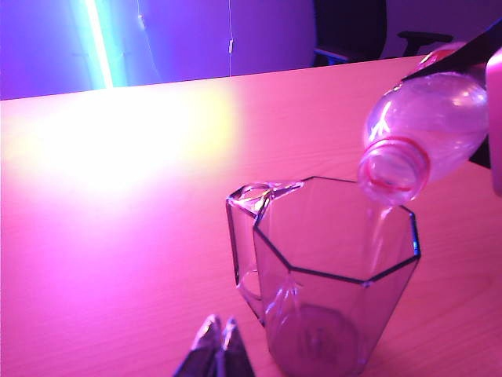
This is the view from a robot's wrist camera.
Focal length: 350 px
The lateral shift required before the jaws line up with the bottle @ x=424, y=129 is 9.2 cm right.
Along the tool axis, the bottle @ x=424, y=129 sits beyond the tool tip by 10.9 cm.
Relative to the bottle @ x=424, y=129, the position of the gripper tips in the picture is lower.
